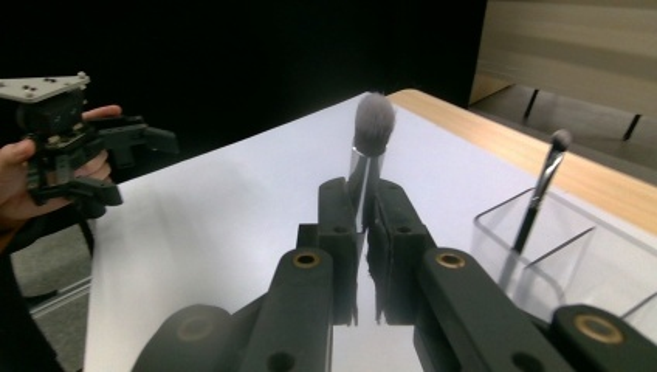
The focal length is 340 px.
Question: What's the straight distance from pixel (467, 197) over to pixel (45, 135) (cm)?
Answer: Roughly 44 centimeters

Question: Which one is less deep in the scene, pixel (196, 256) or pixel (343, 318)?
Answer: Pixel (343, 318)

Question: I want to know how far pixel (31, 123) is from pixel (343, 318). (in cm)
Answer: Roughly 38 centimeters

Question: what is the distance from camera to pixel (78, 265) minus the distance to pixel (45, 135)
(in cm)
Answer: Roughly 104 centimeters

Question: Please verify whether the lens is less than 20 centimeters from pixel (467, 197).
Answer: No

Question: Tell me how far into the scene pixel (166, 244) sits, measured from the camera. (in cm)
Answer: Roughly 40 centimeters

Question: What's the camera's distance to pixel (31, 123) (cm)?
Answer: Roughly 32 centimeters

